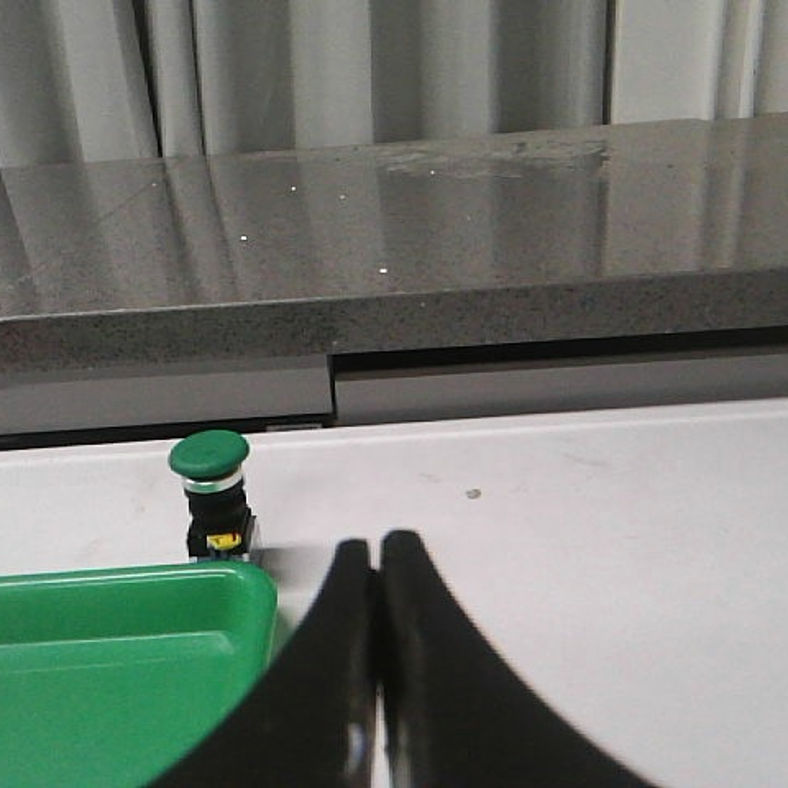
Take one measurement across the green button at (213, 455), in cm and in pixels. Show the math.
True size ~ 3.7 cm
Edges: (169, 455), (247, 455)
Size in the image = 247 - 169 = 78 px
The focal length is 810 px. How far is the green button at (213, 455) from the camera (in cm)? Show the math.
Depth = focal length * true size / size in the image = 810 * 3.7 / 78 = 38.4 cm
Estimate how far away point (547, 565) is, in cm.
41.7
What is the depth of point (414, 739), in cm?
6.8
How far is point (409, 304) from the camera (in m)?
0.52
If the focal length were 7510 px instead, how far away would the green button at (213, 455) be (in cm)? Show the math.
Depth = focal length * true size / size in the image = 7510 * 3.7 / 78 = 356.2 cm
